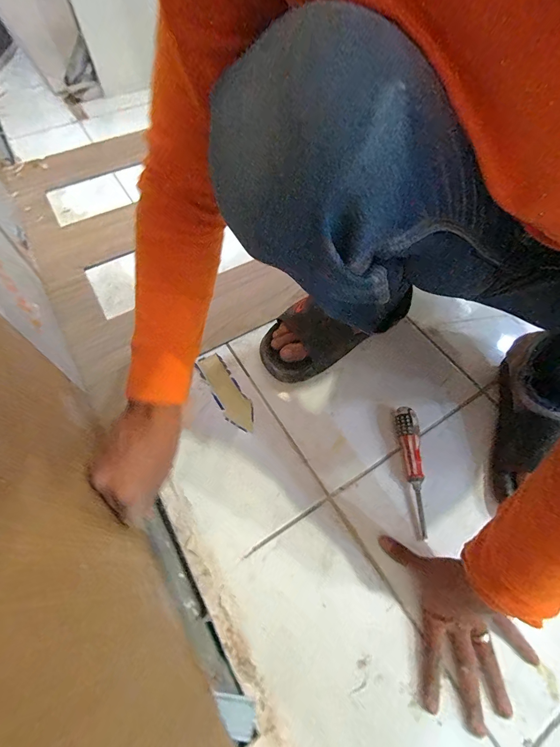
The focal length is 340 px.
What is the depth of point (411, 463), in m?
0.453
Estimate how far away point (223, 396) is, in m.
0.542
